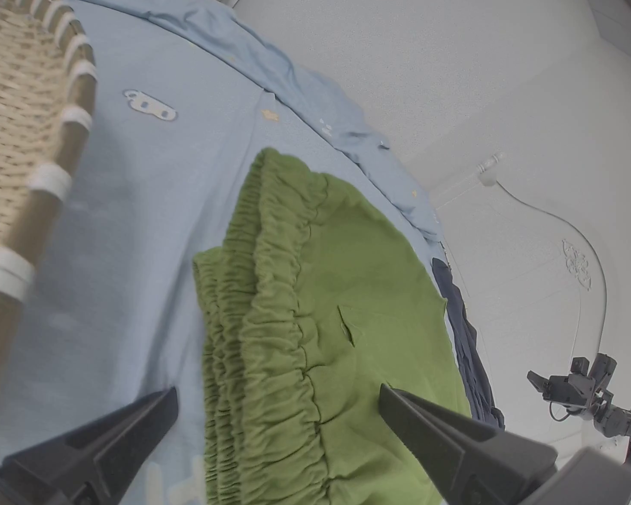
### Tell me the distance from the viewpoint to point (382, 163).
About 57.3 cm

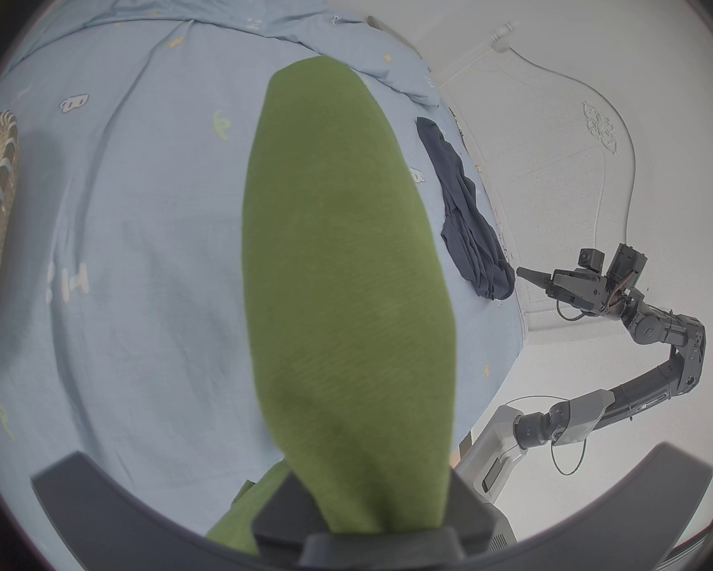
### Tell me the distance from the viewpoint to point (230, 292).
About 18.1 cm

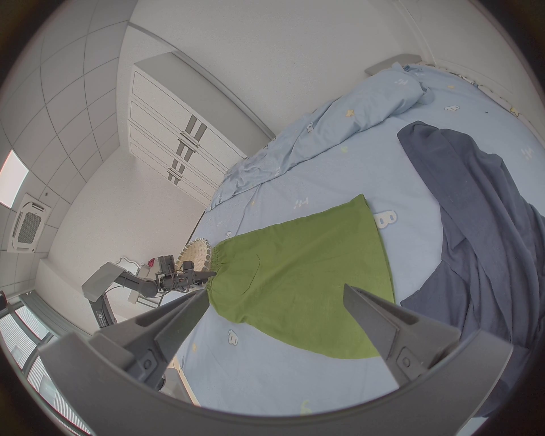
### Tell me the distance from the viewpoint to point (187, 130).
About 119.4 cm

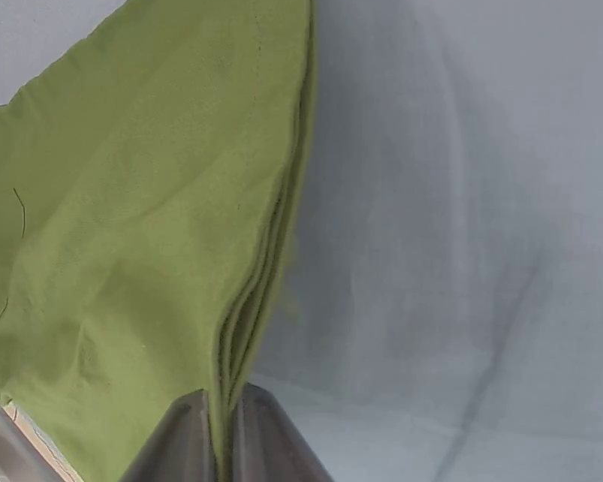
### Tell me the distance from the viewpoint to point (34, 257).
About 22.9 cm

